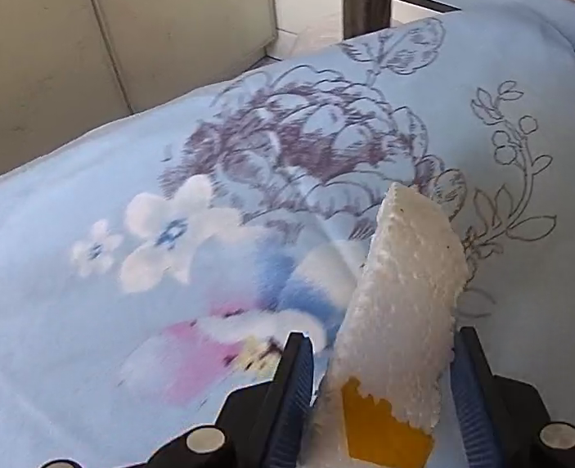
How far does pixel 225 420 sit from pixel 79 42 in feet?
2.315

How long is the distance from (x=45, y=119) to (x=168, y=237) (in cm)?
59.1

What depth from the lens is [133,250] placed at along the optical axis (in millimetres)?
192

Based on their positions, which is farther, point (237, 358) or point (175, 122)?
point (175, 122)

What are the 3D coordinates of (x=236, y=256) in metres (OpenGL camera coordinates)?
(-0.019, -0.008, -0.186)

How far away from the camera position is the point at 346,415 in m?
0.104

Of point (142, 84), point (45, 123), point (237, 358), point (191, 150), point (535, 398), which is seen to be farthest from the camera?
point (142, 84)

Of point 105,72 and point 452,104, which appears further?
point 105,72

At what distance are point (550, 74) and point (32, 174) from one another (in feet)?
0.812

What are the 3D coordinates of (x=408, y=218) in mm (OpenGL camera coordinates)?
(31, 4, -129)

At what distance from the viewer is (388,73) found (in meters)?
0.221

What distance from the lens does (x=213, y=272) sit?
0.183 meters

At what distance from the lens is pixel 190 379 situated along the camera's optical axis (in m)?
0.160

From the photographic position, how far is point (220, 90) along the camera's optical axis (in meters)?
0.211

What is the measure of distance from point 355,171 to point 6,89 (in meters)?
0.591

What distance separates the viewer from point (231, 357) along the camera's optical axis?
0.537 feet

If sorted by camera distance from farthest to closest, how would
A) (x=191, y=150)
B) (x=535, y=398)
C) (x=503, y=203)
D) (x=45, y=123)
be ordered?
(x=45, y=123) > (x=191, y=150) > (x=503, y=203) > (x=535, y=398)

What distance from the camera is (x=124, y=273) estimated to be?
187 mm

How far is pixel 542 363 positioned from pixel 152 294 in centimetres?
13.8

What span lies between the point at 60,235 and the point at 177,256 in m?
0.055

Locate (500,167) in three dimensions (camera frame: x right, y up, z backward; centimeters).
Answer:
(8.8, 2.8, -19.6)

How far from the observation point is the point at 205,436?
0.082 meters
